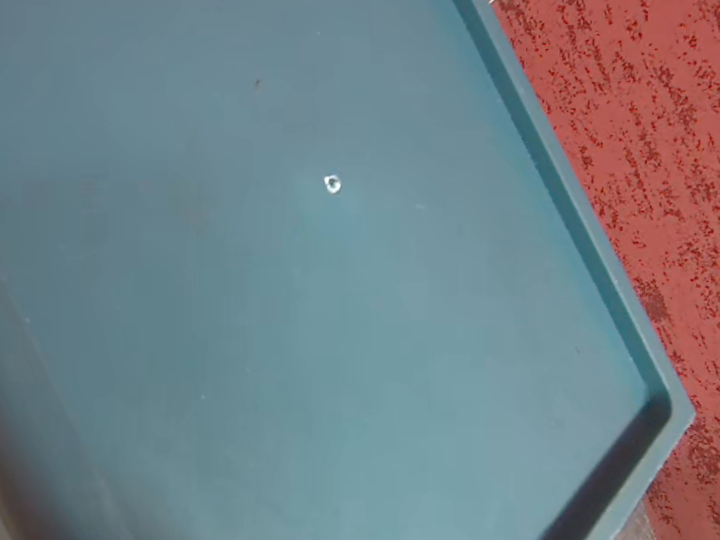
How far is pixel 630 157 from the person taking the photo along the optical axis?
685mm

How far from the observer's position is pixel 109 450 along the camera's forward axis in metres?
0.090

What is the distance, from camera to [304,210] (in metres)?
0.139

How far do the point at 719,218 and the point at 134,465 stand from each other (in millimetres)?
648

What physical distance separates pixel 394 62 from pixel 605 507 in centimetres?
11.9

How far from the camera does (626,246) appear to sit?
69.8 cm

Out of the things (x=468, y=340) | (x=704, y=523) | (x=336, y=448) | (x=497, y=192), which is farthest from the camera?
(x=704, y=523)

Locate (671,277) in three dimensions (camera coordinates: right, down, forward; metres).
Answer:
(0.264, 0.013, 0.679)

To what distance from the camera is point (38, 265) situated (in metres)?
0.092

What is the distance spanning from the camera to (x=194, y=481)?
3.92 inches

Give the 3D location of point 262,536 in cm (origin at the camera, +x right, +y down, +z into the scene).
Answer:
(-1.7, 4.5, 10.6)

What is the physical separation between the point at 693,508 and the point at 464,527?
2.088ft

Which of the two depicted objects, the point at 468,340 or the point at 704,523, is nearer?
the point at 468,340

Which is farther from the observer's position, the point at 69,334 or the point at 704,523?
the point at 704,523

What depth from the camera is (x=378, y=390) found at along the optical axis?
138mm

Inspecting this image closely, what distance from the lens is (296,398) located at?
122 mm

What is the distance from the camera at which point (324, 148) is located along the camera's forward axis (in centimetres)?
15.0

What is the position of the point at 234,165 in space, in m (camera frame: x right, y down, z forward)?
(-0.027, -0.020, 0.129)

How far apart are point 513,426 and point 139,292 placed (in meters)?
0.102

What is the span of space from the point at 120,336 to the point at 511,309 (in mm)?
111

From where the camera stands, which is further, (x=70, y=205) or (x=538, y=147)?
(x=538, y=147)

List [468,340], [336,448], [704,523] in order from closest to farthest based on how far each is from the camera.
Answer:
[336,448], [468,340], [704,523]
